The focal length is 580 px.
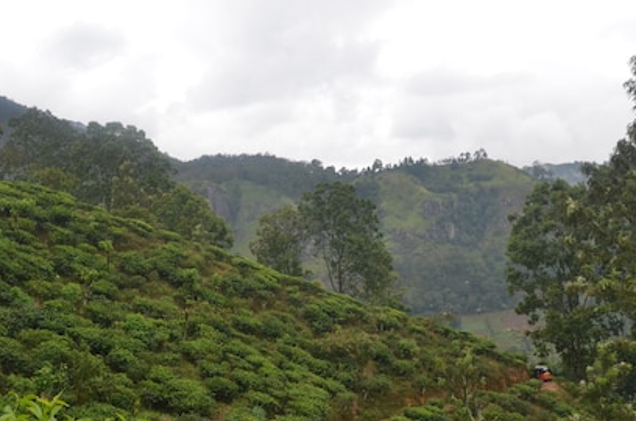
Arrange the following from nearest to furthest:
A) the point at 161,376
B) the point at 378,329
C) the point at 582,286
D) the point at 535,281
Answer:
the point at 582,286
the point at 161,376
the point at 378,329
the point at 535,281

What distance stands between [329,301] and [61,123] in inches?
2399

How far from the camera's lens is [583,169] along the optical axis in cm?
3033

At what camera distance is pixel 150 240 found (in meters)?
27.3

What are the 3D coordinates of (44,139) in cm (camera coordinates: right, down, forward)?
(-3063, -791, 6400)

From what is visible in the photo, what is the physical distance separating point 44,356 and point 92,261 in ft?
26.5

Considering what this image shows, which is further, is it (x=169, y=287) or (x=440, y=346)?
(x=440, y=346)

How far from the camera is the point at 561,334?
29675mm

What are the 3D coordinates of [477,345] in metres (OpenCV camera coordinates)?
(7.97, 6.76, 29.16)

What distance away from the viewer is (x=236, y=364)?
60.0ft

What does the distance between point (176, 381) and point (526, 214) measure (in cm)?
2340

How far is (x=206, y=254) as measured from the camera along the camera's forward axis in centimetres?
2831

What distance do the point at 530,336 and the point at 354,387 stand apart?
14.9m

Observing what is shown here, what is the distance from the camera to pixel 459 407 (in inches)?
816

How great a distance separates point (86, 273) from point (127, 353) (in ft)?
17.0

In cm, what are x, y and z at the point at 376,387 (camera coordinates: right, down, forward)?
(210, 640, 2092)

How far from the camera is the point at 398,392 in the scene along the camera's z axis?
2182cm

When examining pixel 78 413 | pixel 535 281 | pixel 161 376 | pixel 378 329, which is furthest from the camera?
pixel 535 281

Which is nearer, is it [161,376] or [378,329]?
[161,376]

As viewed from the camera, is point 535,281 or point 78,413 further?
point 535,281

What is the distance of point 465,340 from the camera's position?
29.4 meters

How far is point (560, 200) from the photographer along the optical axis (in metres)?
30.8

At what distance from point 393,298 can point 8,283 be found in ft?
97.4
